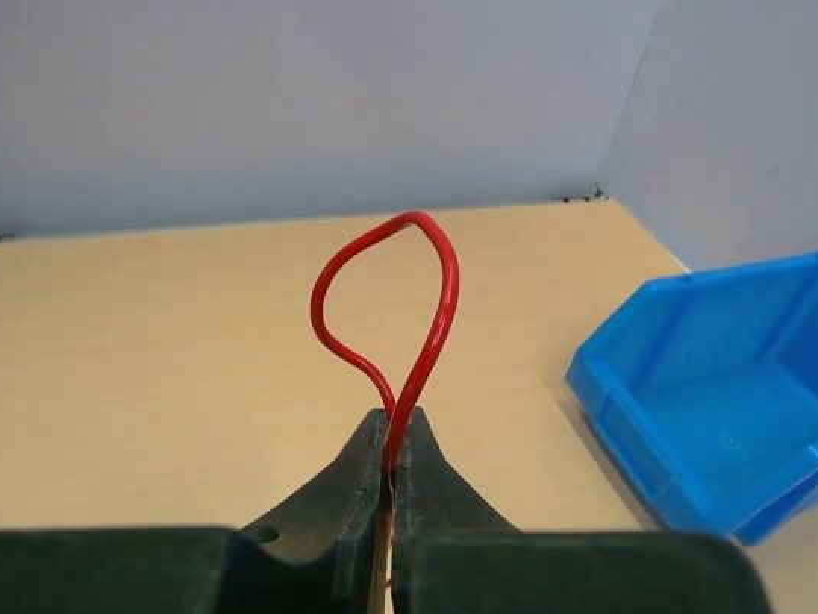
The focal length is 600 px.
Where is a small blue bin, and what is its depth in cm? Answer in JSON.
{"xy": [739, 388], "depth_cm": 49.2}
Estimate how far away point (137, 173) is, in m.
0.567
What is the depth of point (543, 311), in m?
0.540
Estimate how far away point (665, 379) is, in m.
0.474
